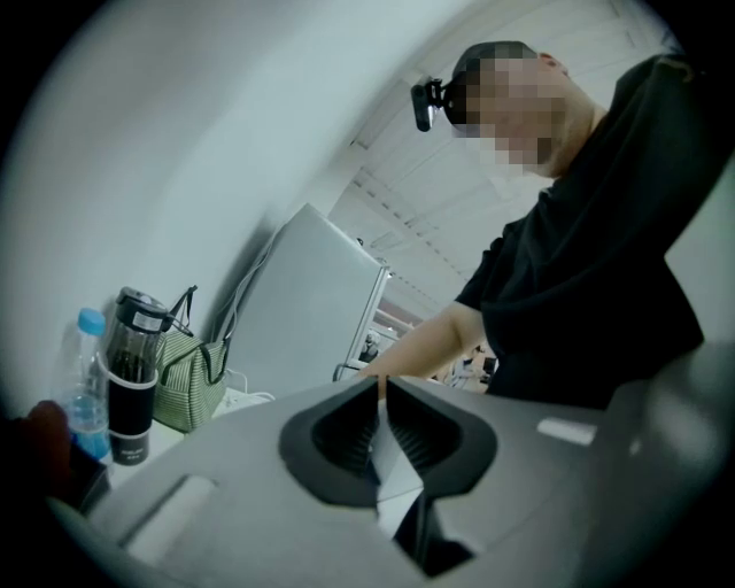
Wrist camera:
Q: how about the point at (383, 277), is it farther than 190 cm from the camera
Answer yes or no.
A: no
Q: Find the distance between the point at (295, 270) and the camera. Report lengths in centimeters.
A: 57.0 cm
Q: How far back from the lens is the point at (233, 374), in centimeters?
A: 43.3 cm
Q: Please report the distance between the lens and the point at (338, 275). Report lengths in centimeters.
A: 67.2 cm
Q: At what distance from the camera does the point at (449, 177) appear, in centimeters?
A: 148.6 cm
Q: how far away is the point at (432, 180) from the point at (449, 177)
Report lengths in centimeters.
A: 18.6 cm
